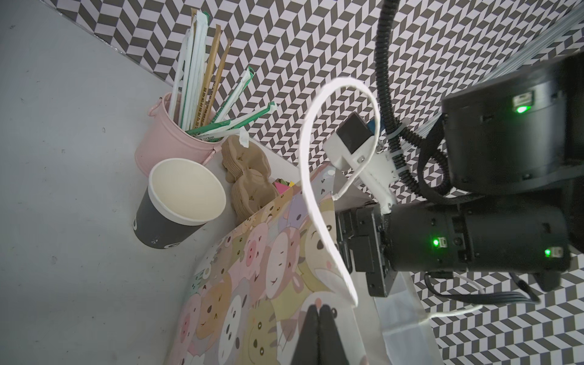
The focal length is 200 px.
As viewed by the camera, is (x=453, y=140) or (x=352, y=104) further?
(x=352, y=104)

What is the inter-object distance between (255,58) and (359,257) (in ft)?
1.799

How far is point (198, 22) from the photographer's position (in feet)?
0.929

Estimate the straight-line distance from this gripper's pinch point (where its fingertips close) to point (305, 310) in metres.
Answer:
0.019

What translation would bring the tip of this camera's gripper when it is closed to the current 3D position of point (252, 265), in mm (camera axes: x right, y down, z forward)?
(-56, 6, 91)

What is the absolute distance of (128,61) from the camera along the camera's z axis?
1.441ft

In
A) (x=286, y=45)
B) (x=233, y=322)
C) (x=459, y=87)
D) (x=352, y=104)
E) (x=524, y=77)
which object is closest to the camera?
(x=524, y=77)

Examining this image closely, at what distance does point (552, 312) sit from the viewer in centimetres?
50.2

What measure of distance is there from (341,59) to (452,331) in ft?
2.669

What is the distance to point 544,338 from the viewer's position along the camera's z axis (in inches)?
19.48

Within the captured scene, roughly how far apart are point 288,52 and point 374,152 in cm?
46.9

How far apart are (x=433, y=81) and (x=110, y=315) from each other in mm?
922

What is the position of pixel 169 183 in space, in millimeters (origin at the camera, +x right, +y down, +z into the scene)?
(-194, -20, 271)

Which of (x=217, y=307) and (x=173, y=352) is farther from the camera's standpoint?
(x=173, y=352)

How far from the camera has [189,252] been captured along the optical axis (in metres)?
0.329

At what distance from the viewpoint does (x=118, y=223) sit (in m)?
0.278

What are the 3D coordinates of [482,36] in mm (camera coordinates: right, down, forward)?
(508, -467, 617)

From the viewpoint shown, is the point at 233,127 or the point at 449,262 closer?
the point at 449,262

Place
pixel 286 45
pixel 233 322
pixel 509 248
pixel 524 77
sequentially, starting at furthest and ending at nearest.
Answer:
pixel 286 45
pixel 233 322
pixel 509 248
pixel 524 77

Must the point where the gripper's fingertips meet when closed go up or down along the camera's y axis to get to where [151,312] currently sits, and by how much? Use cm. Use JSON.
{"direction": "down", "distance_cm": 8.2}

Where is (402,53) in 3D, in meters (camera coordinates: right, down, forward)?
(0.260, -0.404, 0.598)

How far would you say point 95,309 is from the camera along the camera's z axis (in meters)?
0.224

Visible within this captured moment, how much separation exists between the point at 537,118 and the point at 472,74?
2.674 feet

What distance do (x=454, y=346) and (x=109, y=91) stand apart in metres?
1.005

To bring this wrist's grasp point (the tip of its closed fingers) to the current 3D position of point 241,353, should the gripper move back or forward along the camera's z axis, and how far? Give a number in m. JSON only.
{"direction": "forward", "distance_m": 0.046}

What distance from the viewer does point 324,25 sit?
19.79 inches

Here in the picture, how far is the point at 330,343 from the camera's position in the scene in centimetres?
6.7
